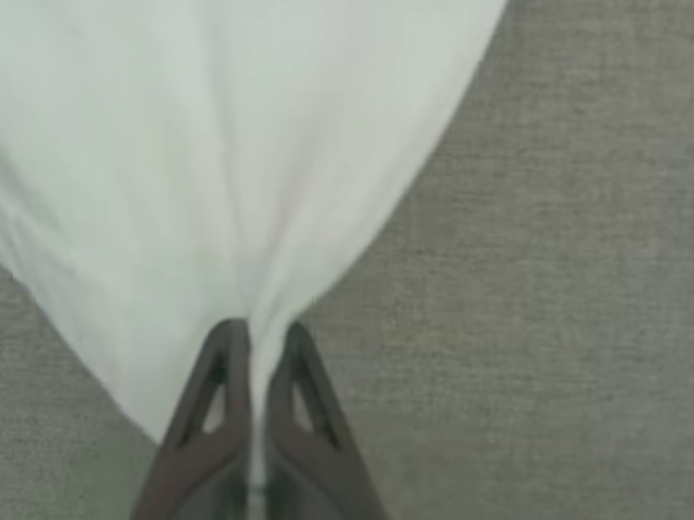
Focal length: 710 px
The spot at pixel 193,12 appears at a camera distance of 14 centimeters.
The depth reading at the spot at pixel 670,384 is 16 centimeters.
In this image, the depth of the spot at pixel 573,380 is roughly 16 centimeters.
